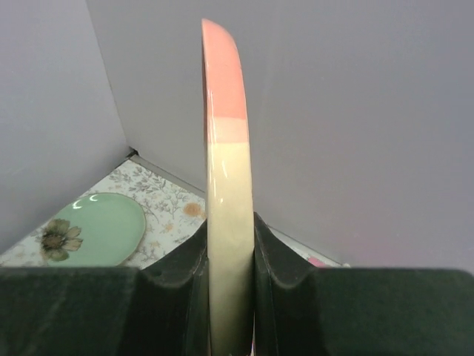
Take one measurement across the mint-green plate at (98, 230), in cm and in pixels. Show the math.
True size ≈ 19.6 cm
Edge pixels: (44, 229), (144, 229)
Size in the image = 144 − 44 = 100 px
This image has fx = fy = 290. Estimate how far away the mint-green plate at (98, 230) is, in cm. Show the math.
Depth = focal length × true size / size in the image = 290 × 19.6 / 100 = 56.8 cm
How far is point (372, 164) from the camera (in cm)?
43.0
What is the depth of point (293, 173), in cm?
52.6
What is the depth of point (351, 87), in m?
0.38
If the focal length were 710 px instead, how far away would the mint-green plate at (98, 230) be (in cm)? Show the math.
Depth = focal length × true size / size in the image = 710 × 19.6 / 100 = 139.2 cm
